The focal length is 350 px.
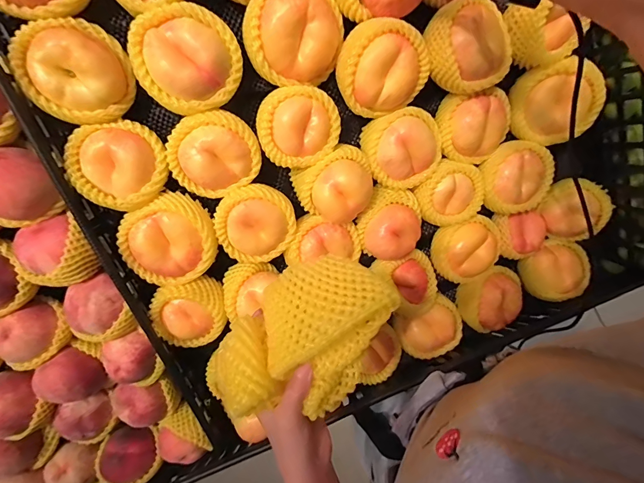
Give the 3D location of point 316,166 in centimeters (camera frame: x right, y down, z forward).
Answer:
(-0.6, -9.5, 44.5)

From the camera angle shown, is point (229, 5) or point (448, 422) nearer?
point (448, 422)

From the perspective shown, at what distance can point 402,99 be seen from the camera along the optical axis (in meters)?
0.432

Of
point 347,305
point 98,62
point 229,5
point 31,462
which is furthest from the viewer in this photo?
point 31,462

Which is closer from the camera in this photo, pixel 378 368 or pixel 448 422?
pixel 448 422

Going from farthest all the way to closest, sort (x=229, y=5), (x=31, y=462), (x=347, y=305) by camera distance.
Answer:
(x=31, y=462)
(x=229, y=5)
(x=347, y=305)

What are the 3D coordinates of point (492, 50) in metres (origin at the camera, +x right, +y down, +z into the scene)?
(0.207, -0.231, 0.422)

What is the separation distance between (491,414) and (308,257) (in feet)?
0.936

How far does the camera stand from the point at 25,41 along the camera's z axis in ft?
1.138

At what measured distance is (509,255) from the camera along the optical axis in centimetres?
55.5

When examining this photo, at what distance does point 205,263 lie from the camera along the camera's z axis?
443mm

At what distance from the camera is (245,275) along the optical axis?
0.468m

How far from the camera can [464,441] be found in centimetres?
23.3

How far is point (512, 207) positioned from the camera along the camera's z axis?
0.509m

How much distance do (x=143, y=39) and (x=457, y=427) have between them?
0.454 m

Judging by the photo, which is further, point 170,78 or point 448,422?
point 170,78

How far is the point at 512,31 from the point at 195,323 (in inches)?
21.87

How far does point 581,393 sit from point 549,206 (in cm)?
43.0

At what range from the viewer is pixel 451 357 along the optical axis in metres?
0.534

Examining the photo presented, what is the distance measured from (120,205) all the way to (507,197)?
50.7 centimetres

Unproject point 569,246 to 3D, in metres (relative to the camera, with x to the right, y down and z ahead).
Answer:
(0.413, 0.008, 0.582)

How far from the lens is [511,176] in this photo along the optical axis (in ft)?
1.609

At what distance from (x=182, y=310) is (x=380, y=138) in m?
0.344
